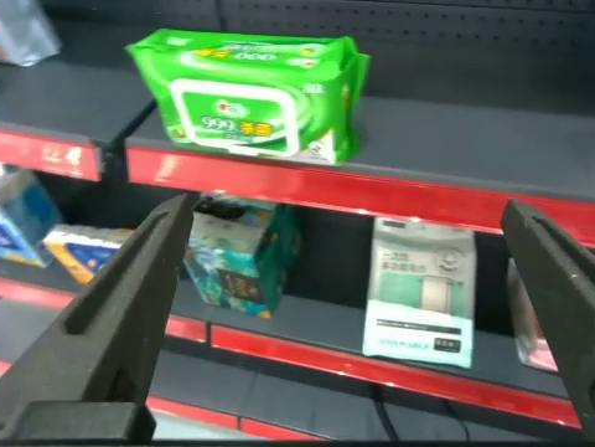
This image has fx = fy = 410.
Depth estimate for the green wipes pack at pixel (246, 93), please. Use centimetres. Round it. Leave out the unit. 34
Tell me the distance from the camera to the point at (167, 106). Use centimetres. Round it. Leave out the unit. 37
The point at (6, 140) is how far from the camera? Use centimetres. Round it. Leave out the unit. 46
Where along the depth axis is the point at (258, 385), counting from the camera? Use centimetres. Round it. Leave out the unit. 93
